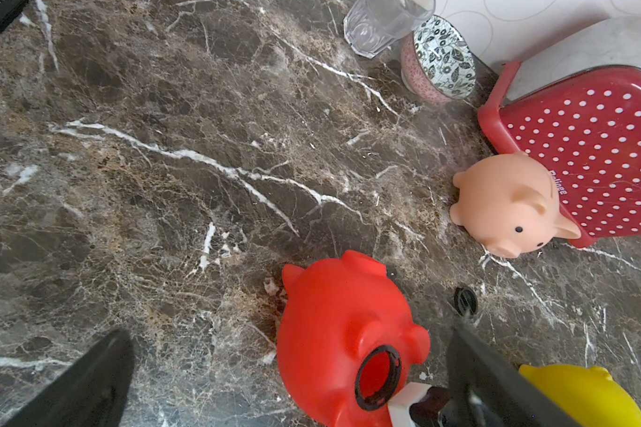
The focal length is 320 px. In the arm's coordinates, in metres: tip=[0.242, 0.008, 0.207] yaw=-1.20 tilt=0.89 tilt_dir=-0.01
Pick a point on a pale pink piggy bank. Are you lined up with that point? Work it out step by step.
Pale pink piggy bank: at (506, 206)
Going straight down, the gripper lands at: (189, 308)
Error right in the image ≈ 0.328 m
Error up in the image ≈ 0.097 m
Image right, in the arm's axes = (cos(yaw), sin(yaw)) = (cos(-1.20), sin(-1.20)) = (0.362, -0.932)
Image up, in the arm's axes = (-sin(yaw), cos(yaw)) = (0.932, 0.362)
Move = error right × image right + error up × image up = 0.328 × (0.362, -0.932) + 0.097 × (0.932, 0.362) = (0.209, -0.271) m
Target = tip + move = (0.242, 0.008) + (0.209, -0.271) = (0.451, -0.263) m
Distance to move = √(0.209² + (-0.271)²) = 0.342 m
Lined up (within 0.02 m)? 0.342 ≥ 0.02, so no
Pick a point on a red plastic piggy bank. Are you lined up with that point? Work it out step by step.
Red plastic piggy bank: at (350, 341)
Going straight down, the gripper lands at: (189, 308)
Error right in the image ≈ 0.091 m
Error up in the image ≈ -0.016 m
Image right, in the arm's axes = (cos(yaw), sin(yaw)) = (cos(-1.20), sin(-1.20)) = (0.362, -0.932)
Image up, in the arm's axes = (-sin(yaw), cos(yaw)) = (0.932, 0.362)
Move = error right × image right + error up × image up = 0.091 × (0.362, -0.932) + (-0.016) × (0.932, 0.362) = (0.018, -0.091) m
Target = tip + move = (0.242, 0.008) + (0.018, -0.091) = (0.260, -0.083) m
Distance to move = √(0.018² + (-0.091)²) = 0.093 m
Lined up (within 0.02 m)? 0.093 ≥ 0.02, so no
